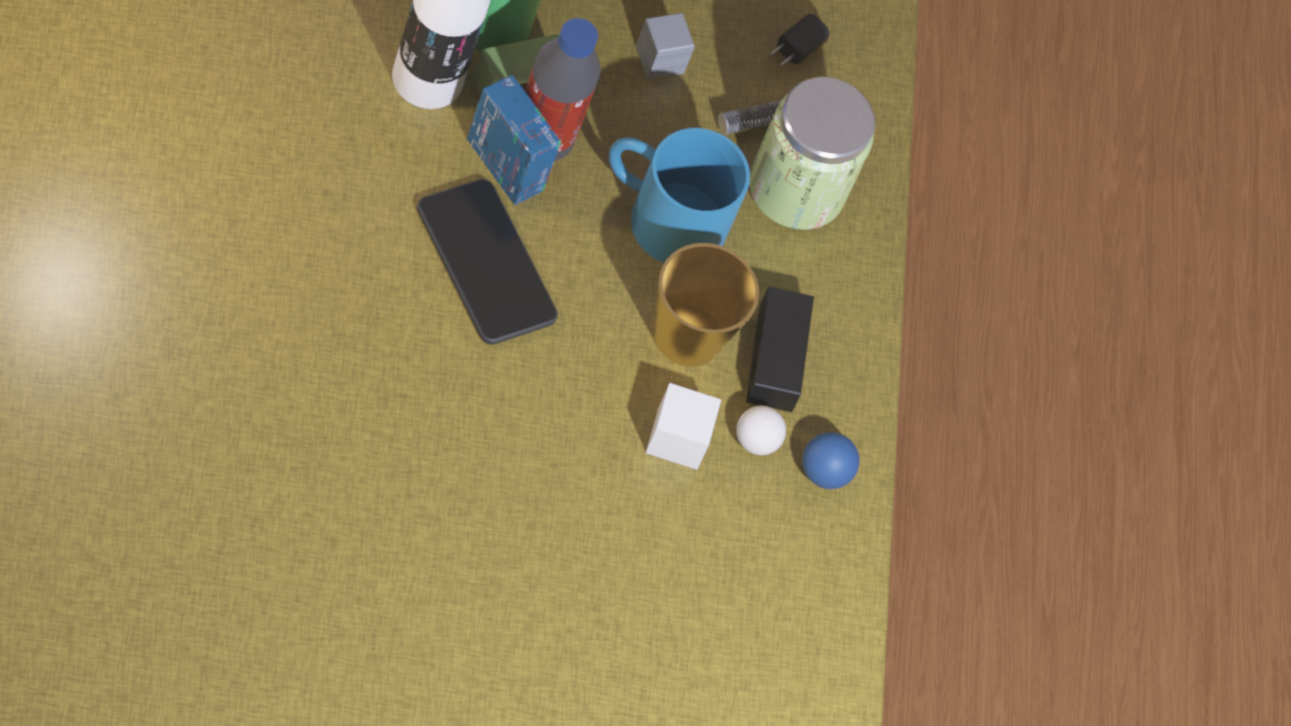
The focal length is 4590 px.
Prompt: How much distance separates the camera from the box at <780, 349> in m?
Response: Its depth is about 3.73 meters.

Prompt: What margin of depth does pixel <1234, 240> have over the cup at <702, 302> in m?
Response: by 1.07 meters

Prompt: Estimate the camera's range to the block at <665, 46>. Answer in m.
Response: Approximately 3.83 meters.

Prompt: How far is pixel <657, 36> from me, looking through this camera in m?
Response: Pixel <657, 36> sits about 3.84 meters away.

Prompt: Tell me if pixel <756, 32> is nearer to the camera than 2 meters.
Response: no

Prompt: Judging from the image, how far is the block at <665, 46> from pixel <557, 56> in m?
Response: I get 0.16 meters.

